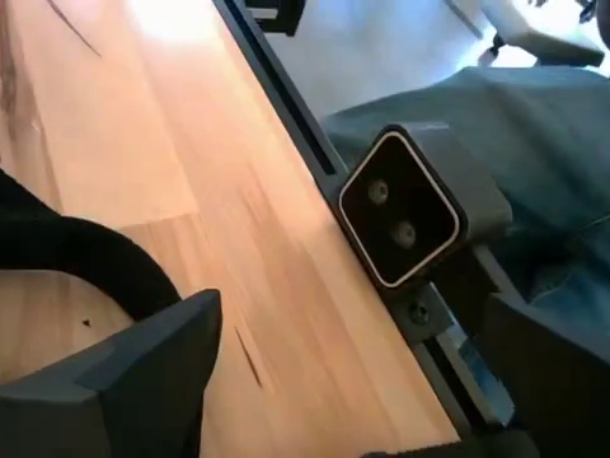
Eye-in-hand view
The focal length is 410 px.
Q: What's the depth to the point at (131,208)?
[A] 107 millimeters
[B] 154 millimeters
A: [B]
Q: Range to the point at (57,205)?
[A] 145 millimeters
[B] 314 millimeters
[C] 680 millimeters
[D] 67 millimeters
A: [A]
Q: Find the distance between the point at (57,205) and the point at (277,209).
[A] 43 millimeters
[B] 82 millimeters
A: [B]
